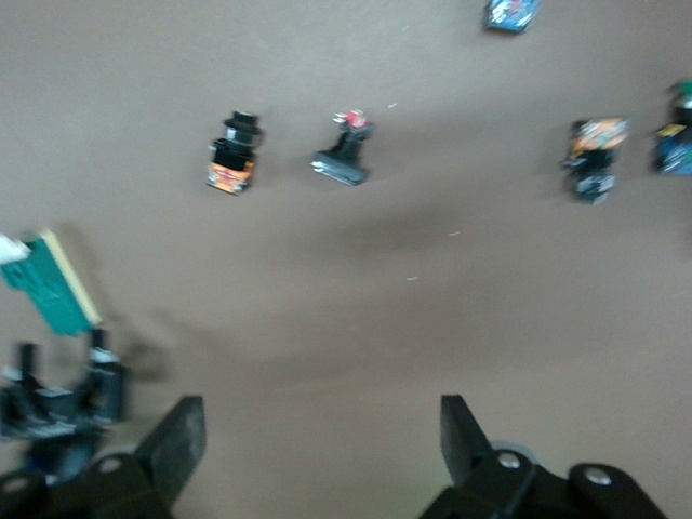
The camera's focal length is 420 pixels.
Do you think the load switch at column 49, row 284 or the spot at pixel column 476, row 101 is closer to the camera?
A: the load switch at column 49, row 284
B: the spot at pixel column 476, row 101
B
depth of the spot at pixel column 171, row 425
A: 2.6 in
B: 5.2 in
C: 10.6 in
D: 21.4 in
B
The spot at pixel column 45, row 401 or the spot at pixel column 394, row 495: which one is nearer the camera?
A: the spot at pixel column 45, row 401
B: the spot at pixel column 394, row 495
A
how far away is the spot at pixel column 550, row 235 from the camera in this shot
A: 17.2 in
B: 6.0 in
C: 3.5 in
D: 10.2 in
A
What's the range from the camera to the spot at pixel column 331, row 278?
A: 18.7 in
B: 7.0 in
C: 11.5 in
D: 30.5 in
A
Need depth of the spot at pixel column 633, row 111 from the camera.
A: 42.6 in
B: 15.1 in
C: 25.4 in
B
